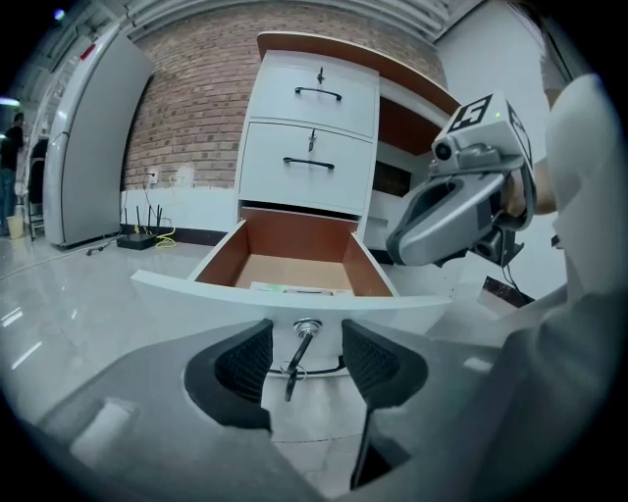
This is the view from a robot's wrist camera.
Input: Estimate how far the white panel at pixel (x=196, y=293) lies from the lock at pixel (x=307, y=326) in the physical scene. Use a full sentence.
Output: From the lock at pixel (x=307, y=326) to the white panel at pixel (x=196, y=293) it is 3.4 in.
Input: Report the depth value at the spot at pixel (x=348, y=150). Use a full sentence.
Output: Looking through the camera, the spot at pixel (x=348, y=150) is about 12.3 in away.
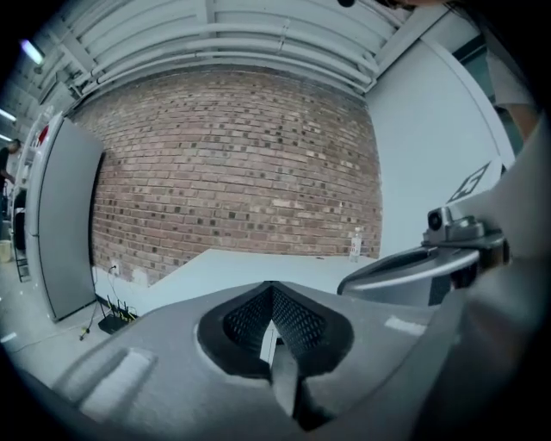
Input: Estimate how far the brick wall at pixel (x=232, y=164) lies from the bottle at pixel (x=355, y=246) in the physical scene. Use a full sentence.
Output: From the bottle at pixel (x=355, y=246) to the brick wall at pixel (x=232, y=164) it is 38.4 in.
Input: Report the depth value at the spot at pixel (x=301, y=270). Use a full sentence.
Output: Looking through the camera, the spot at pixel (x=301, y=270) is about 22.5 in away.
